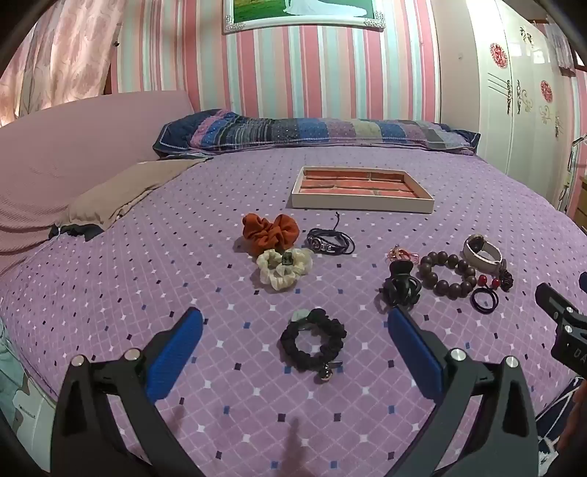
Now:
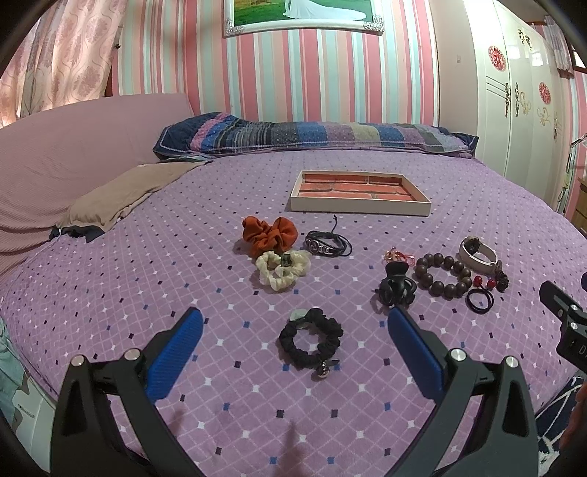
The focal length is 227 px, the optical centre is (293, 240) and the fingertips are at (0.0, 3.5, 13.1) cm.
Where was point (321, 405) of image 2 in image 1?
[323, 408]
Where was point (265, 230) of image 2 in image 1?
[265, 227]
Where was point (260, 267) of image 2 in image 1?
[261, 266]
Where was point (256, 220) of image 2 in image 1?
[257, 218]
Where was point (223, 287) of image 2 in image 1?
[222, 286]
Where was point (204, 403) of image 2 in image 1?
[204, 406]
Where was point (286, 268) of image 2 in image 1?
[287, 267]
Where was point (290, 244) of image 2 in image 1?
[292, 242]
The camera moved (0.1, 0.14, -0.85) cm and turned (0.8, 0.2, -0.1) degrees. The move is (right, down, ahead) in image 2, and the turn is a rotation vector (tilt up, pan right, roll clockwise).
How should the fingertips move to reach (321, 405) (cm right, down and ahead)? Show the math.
Match in image 1: (323, 408)
Lens distortion: too large to triangulate
Estimated depth ~ 17.1 cm
Right of the camera ~ 2.6 cm
Down from the camera ~ 15.5 cm
From the fingertips = (right, down, depth) - fingertips = (2.6, 15.5, 17.1) - (0.0, 3.5, 13.1) = (2.6, 12.0, 4.0) cm
Between the fingers? no
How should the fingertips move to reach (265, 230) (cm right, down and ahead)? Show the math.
Match in image 1: (265, 227)
Lens distortion: small
Corrected for the turn = (265, 227) rotated by (-0.8, -0.2, 0.1) degrees = (264, 230)
Parallax in x = 264 - 265 = -1 px, too small to triangulate
Estimated depth ~ 36.7 cm
Right of the camera ~ -4.7 cm
Down from the camera ~ -1.7 cm
From the fingertips = (right, down, depth) - fingertips = (-4.7, -1.7, 36.7) - (0.0, 3.5, 13.1) = (-4.7, -5.2, 23.6) cm
Between the fingers? no
